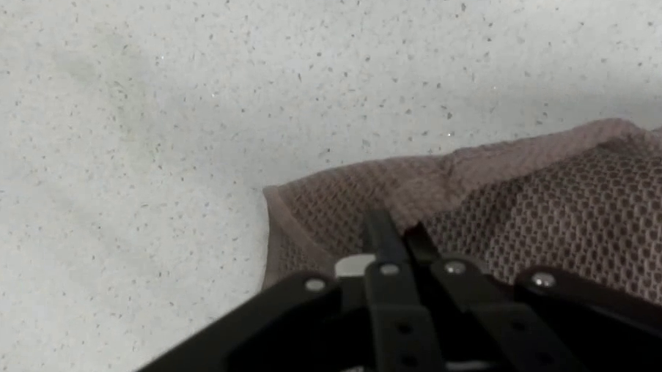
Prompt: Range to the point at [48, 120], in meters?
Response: 0.348 m

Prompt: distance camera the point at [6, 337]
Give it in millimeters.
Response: 390 mm

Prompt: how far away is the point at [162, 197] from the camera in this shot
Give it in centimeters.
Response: 32.9 cm

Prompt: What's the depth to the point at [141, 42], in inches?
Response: 12.5 in

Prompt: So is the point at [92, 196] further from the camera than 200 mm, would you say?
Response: Yes

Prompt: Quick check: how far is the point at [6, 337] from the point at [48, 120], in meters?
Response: 0.175 m

